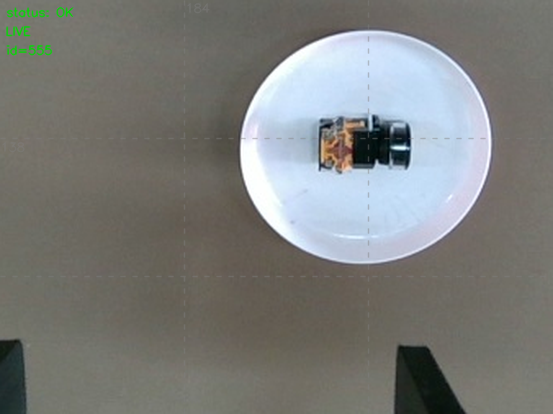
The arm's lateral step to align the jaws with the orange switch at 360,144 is 88 mm right.
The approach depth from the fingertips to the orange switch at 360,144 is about 297 mm.
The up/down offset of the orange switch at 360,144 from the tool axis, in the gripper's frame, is 15 mm up.
